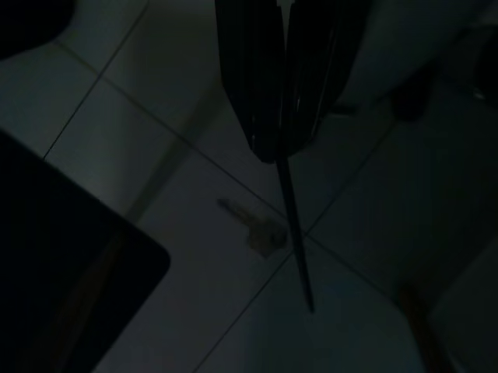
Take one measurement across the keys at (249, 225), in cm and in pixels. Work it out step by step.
Real span ≈ 18.1 cm
Edge pixels: (218, 204), (282, 247)
Span in pixels = √((282 − 218)² + (247 − 204)²) = 77 px
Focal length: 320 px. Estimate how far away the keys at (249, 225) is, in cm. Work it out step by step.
Distance = focal length × real span / span in pixels = 320 × 18.1 / 77 = 75.2 cm
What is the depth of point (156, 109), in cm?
75.8
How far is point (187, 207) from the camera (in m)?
0.75
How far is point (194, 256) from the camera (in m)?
0.76
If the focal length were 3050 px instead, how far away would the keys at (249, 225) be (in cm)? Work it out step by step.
Distance = focal length × real span / span in pixels = 3050 × 18.1 / 77 = 716.9 cm
